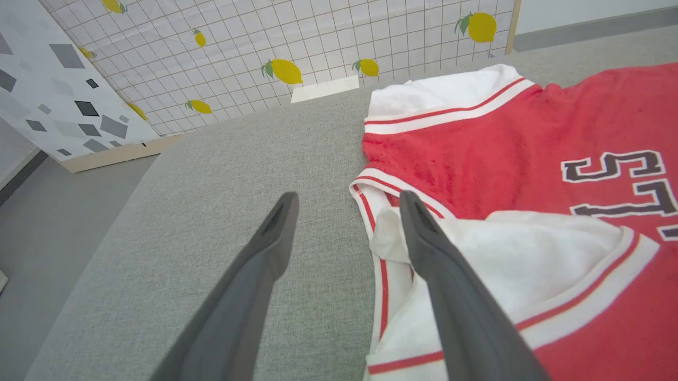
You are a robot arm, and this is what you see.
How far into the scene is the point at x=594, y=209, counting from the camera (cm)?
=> 16 centimeters.
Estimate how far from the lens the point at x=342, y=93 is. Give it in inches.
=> 14 inches.
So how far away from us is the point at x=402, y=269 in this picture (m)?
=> 0.17 meters.
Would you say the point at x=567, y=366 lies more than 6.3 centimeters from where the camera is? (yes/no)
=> Yes.
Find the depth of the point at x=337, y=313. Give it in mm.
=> 164 millimeters.
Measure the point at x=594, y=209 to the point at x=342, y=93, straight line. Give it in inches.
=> 12 inches.
